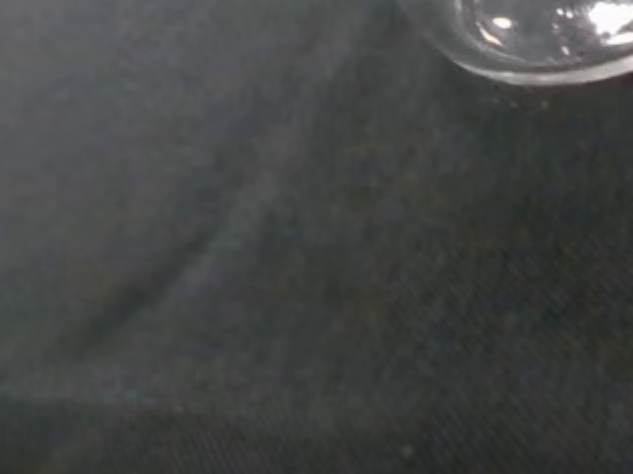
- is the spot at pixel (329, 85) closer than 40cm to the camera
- yep
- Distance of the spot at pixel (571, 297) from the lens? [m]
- Approximately 0.118m.
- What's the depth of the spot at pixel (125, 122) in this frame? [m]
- Maybe 0.201m.
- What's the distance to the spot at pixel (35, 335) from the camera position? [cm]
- It's about 17.2cm away.
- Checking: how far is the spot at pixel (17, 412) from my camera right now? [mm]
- About 161mm from the camera.
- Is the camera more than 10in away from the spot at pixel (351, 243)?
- nope
